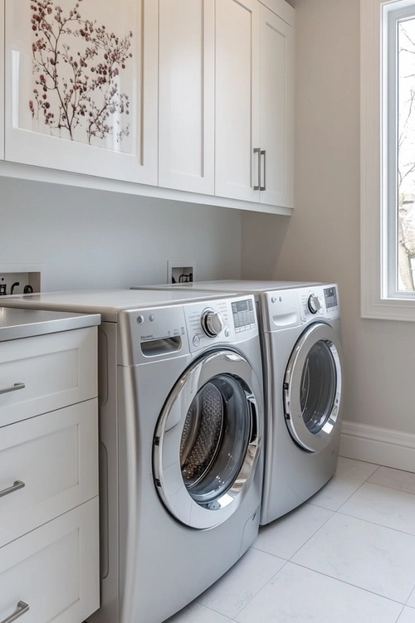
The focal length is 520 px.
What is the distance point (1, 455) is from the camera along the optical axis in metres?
1.06

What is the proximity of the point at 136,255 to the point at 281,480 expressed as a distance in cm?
106

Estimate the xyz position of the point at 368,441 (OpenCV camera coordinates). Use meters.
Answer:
(0.77, 0.62, 2.50)

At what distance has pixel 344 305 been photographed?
254 cm

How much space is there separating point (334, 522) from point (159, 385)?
3.48 feet

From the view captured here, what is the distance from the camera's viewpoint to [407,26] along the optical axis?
235cm

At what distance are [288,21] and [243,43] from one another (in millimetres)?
509

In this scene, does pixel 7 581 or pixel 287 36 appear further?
pixel 287 36

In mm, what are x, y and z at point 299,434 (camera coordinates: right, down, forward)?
(335, 446, 1918)

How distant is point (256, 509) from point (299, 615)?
344 mm

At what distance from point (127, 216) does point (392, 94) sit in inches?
54.6

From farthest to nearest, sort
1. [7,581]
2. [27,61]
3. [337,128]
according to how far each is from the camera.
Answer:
[337,128] → [27,61] → [7,581]

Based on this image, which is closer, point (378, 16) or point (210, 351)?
point (210, 351)

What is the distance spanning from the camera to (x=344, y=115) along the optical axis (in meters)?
2.46

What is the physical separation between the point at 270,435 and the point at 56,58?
4.43 feet

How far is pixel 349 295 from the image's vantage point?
8.27 feet

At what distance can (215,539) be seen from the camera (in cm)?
152

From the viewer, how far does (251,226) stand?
2853 mm

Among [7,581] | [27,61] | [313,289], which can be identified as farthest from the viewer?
[313,289]

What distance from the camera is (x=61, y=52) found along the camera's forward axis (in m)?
1.39

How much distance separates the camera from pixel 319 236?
260 centimetres

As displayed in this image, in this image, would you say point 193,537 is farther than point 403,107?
No

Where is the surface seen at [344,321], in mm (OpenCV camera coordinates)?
(673, 46, 2554)
